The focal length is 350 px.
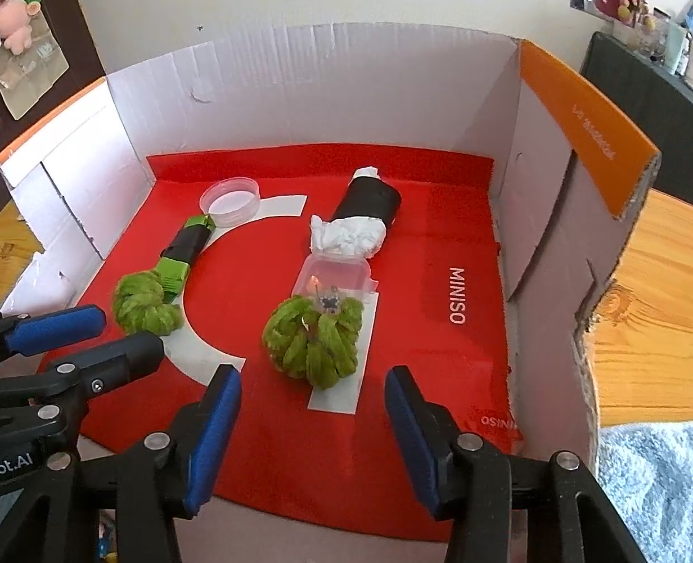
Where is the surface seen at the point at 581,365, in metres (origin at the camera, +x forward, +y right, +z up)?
(0.085, 0.071, -0.024)

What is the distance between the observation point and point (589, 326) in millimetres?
87

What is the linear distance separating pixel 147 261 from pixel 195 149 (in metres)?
0.084

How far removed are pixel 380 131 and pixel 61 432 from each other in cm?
20.0

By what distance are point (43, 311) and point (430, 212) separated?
23.4 centimetres

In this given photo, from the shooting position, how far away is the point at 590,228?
0.283 ft

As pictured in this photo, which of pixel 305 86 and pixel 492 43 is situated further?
pixel 305 86

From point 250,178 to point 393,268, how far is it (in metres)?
0.109

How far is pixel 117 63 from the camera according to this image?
2.970 ft

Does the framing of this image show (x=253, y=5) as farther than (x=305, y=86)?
Yes

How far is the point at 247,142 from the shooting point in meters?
0.202

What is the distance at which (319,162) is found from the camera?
8.08 inches

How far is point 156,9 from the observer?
2.443ft

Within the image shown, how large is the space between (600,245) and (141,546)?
5.05 inches

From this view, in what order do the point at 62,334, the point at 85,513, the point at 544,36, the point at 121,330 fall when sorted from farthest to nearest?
the point at 544,36, the point at 121,330, the point at 62,334, the point at 85,513

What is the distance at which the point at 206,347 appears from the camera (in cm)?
14.6

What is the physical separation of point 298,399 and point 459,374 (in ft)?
0.212

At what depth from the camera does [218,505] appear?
0.098 meters

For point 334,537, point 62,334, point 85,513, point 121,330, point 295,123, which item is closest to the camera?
point 85,513

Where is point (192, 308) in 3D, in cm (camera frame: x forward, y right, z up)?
(16.1, -7.6, -1.3)

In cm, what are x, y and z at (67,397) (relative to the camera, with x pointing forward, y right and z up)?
(7.9, -8.7, -3.7)

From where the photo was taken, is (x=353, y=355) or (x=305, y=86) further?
(x=305, y=86)

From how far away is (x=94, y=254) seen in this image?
18.6 centimetres
